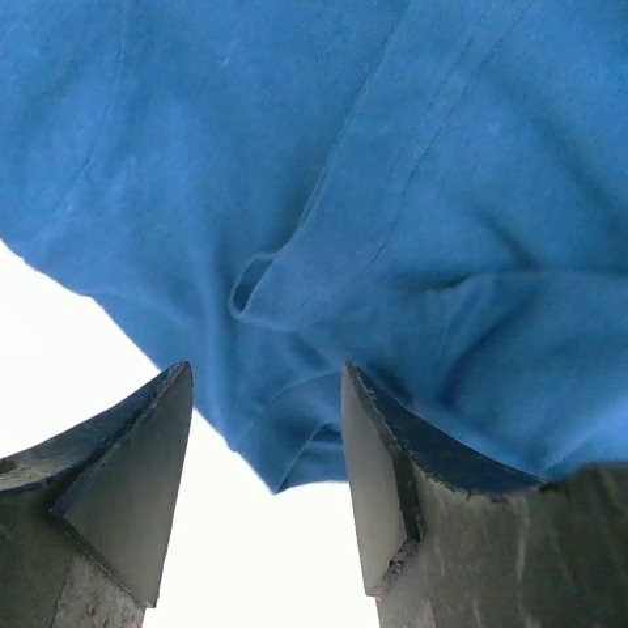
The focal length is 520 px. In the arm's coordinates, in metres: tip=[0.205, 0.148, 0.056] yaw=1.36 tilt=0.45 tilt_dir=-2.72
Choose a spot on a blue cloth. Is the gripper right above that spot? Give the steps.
Blue cloth: at (433, 195)
Spot straight below the gripper: (290, 326)
Error right in the picture ≈ 0.039 m
Error up in the picture ≈ 0.045 m
Picture right, in the arm's axes = (cos(yaw), sin(yaw)) = (cos(1.36), sin(1.36)) = (0.209, 0.978)
Picture up, in the arm's axes = (-sin(yaw), cos(yaw)) = (-0.978, 0.209)
Move = error right * picture right + error up * picture up = 0.039 * (0.209, 0.978) + 0.045 * (-0.978, 0.209) = (-0.036, 0.048) m
New position = tip + move = (0.205, 0.148) + (-0.036, 0.048) = (0.169, 0.196) m
Distance to move = sqrt((-0.036)^2 + 0.048^2) = 0.060 m
Lined up (within 0.02 m)? 0.060 >= 0.02, so no
